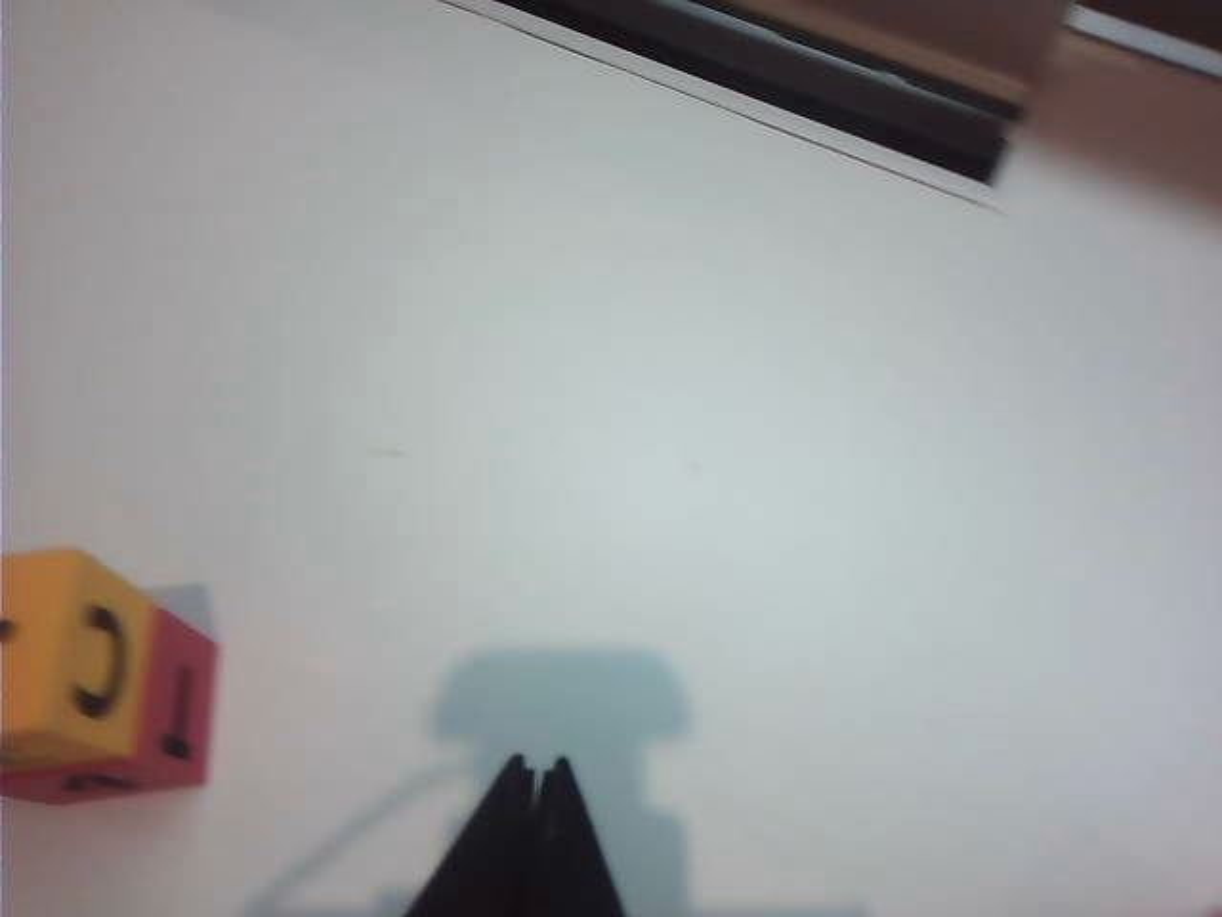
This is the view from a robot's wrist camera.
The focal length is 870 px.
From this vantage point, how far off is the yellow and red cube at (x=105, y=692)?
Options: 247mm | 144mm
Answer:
247mm
